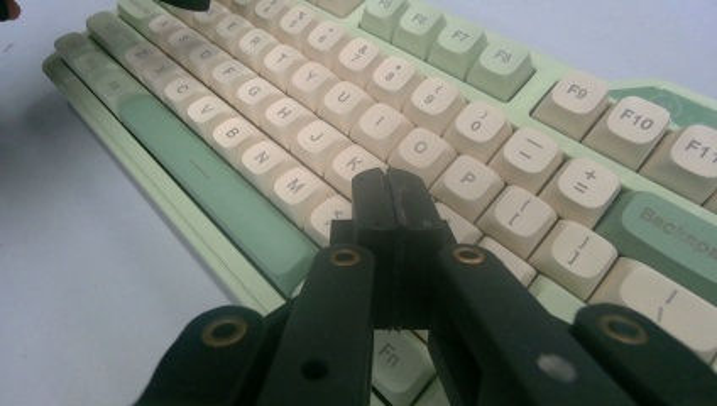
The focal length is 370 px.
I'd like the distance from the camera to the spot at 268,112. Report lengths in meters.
0.142 m
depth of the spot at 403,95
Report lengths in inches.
5.3 in
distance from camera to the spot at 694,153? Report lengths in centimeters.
10.4 cm
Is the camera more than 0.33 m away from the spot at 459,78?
nope
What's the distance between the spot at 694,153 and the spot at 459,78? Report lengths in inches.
3.0 in
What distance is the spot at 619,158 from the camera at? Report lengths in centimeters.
11.4 cm
